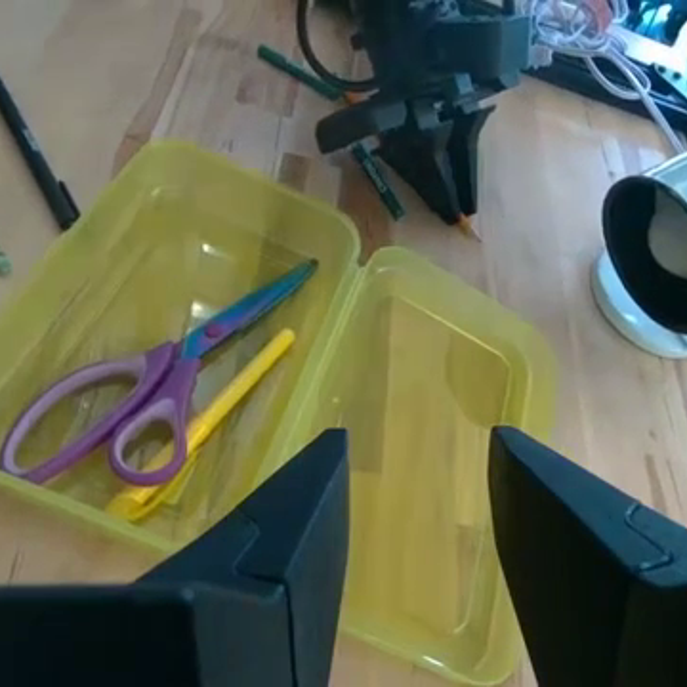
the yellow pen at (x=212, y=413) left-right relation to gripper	left
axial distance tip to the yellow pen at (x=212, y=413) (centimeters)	18.3
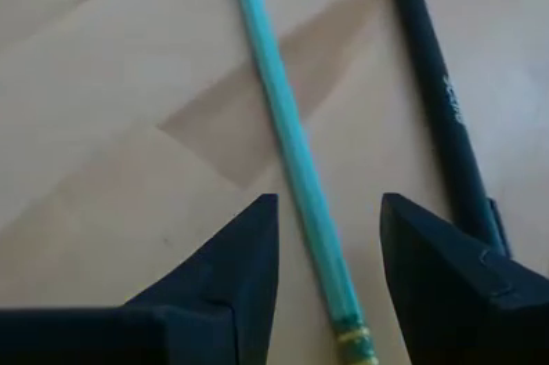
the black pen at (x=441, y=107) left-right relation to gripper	right
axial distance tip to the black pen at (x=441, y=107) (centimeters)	3.5
